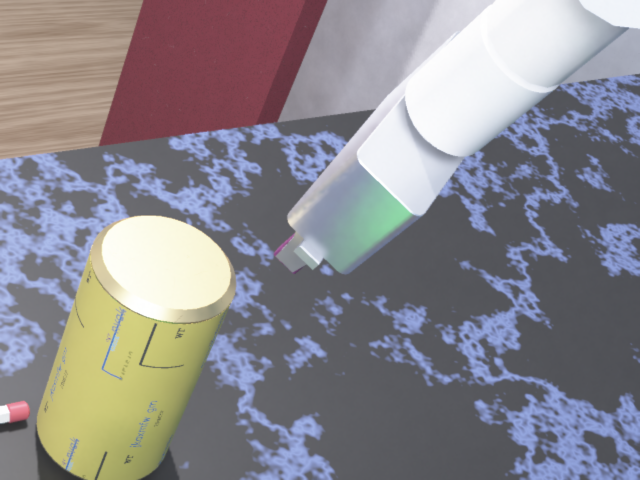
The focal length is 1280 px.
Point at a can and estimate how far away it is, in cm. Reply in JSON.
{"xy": [133, 347], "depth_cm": 54.8}
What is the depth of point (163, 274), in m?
0.553
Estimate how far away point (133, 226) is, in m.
0.569
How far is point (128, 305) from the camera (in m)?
0.537
